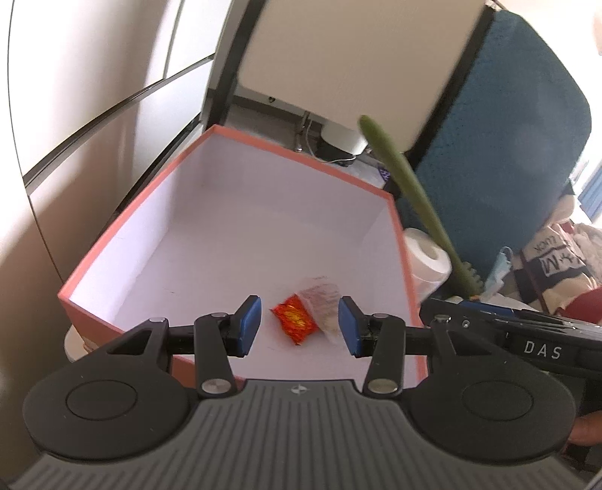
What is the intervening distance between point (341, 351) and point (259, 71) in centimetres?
42.0

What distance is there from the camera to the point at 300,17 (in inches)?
12.72

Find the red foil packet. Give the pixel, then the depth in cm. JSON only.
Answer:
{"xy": [295, 319], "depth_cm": 33.2}

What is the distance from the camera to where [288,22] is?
32.8 centimetres

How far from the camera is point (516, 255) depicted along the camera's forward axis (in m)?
0.526

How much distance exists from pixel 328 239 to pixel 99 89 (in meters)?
0.436

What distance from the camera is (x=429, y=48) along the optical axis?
322mm

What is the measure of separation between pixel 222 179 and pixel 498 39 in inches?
20.35

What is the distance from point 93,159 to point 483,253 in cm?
75.5

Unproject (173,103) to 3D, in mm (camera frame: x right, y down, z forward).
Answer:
(-306, -318, 568)

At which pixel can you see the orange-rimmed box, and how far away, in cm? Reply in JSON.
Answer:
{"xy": [124, 234], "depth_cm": 23.3}

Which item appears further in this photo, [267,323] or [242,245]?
[242,245]

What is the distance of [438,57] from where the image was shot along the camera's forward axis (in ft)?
1.074

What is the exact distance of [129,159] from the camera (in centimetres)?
45.8

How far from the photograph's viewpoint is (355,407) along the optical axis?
2.10 inches

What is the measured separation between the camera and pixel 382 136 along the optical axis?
33.0 cm

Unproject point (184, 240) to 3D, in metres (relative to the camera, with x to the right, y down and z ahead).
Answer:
(-0.165, 0.005, 0.373)

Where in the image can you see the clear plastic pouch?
[324, 302]

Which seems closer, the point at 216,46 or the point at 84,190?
the point at 84,190

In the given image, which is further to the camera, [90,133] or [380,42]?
[380,42]
